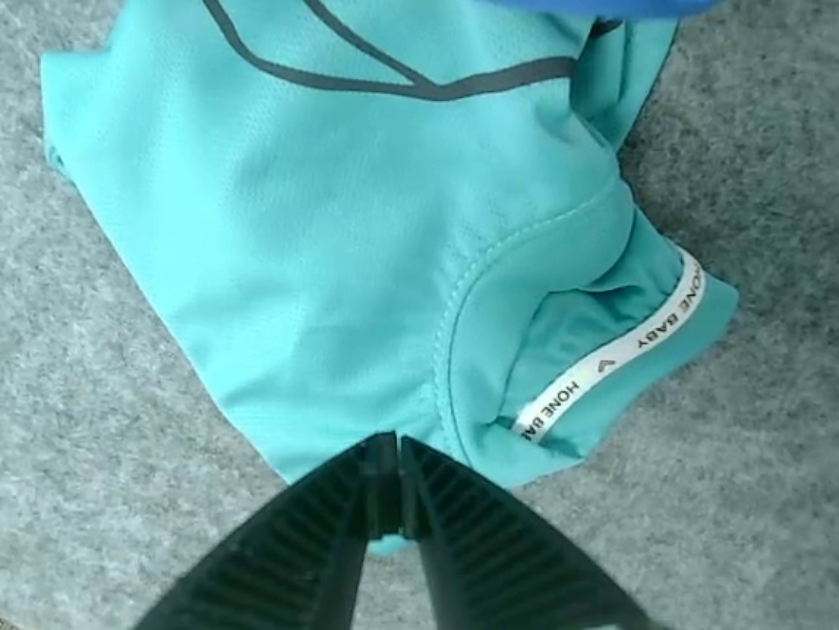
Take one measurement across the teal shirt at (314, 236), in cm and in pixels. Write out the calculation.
Physical size ≈ 14.3 cm
Edges: (107, 236), (664, 236)
Apparent size = 664 - 107 = 557 px
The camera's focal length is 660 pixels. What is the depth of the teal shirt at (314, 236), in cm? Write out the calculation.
Depth = focal length * physical size / apparent size = 660 * 14.3 / 557 = 16.9 cm
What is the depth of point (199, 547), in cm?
22.6
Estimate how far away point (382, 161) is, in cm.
15.6
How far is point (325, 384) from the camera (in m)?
0.173
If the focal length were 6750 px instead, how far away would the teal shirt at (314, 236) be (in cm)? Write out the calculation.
Depth = focal length * physical size / apparent size = 6750 * 14.3 / 557 = 173.3 cm
